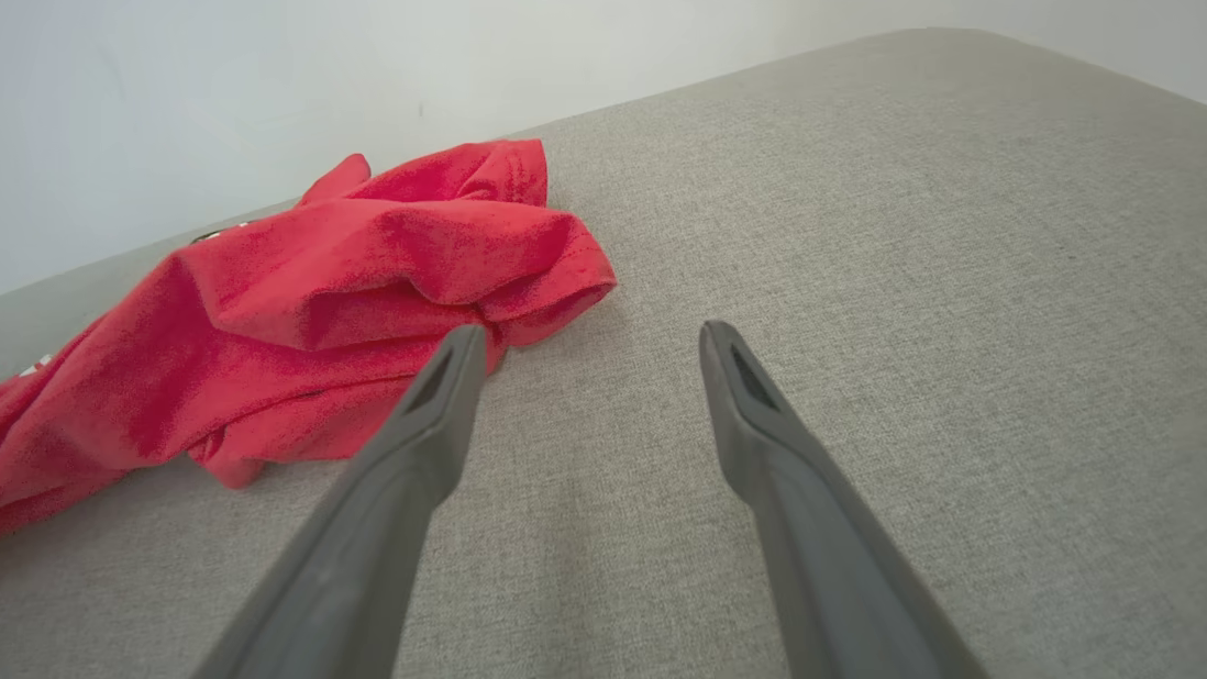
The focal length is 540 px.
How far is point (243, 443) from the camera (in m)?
0.18
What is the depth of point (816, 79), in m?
0.36
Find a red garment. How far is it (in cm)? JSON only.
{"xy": [245, 367], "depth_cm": 17.8}
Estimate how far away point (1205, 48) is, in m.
0.60
